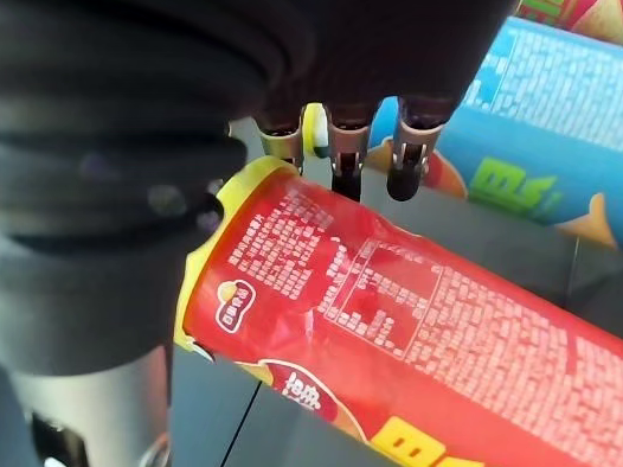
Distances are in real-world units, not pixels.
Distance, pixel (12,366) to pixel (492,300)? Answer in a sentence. From pixel (12,366) to pixel (492,300) it is 108mm.
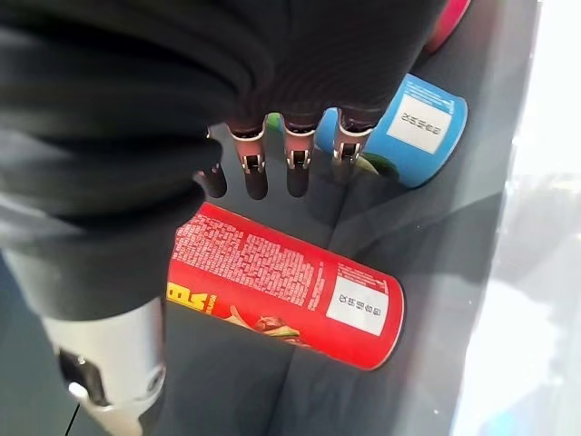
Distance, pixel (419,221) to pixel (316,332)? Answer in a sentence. From pixel (419,221) to pixel (316,332) it is 115mm.
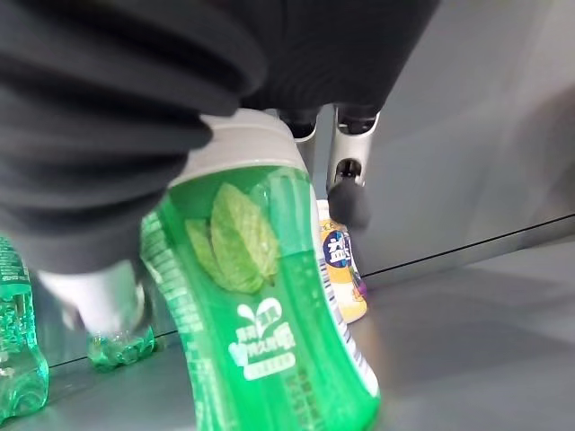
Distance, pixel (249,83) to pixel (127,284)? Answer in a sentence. From pixel (249,83) to pixel (127,284) it is 59mm.
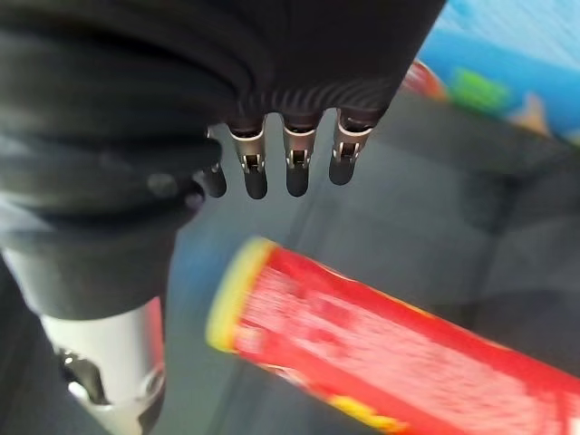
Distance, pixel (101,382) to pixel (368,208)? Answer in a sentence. From pixel (101,382) to pixel (368,208) it is 324mm.
